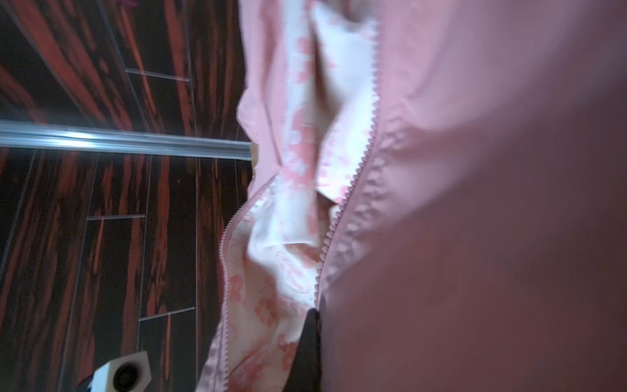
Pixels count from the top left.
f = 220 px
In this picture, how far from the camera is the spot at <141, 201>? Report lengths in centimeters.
58.6 cm, roughly.
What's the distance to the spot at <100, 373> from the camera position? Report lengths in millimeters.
About 192 mm.
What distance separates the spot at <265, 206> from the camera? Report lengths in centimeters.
Maybe 18.6 cm.
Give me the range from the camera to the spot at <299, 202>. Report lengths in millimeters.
It's about 166 mm away.
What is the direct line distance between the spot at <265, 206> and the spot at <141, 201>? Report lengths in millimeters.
Just about 572 mm.
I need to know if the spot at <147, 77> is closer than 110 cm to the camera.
yes
